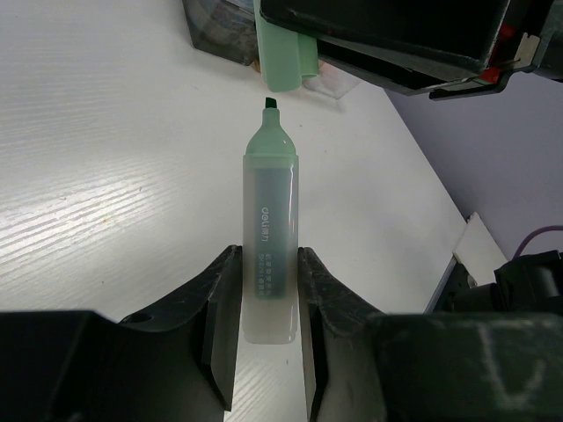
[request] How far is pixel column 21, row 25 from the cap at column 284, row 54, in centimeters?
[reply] about 23.3cm
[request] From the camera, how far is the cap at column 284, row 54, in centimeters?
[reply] about 13.4cm
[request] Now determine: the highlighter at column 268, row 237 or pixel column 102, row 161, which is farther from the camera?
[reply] pixel column 102, row 161
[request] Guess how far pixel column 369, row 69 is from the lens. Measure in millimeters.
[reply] about 157mm
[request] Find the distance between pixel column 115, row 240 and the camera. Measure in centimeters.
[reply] about 22.9cm
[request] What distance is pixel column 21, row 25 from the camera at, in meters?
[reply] about 0.247m
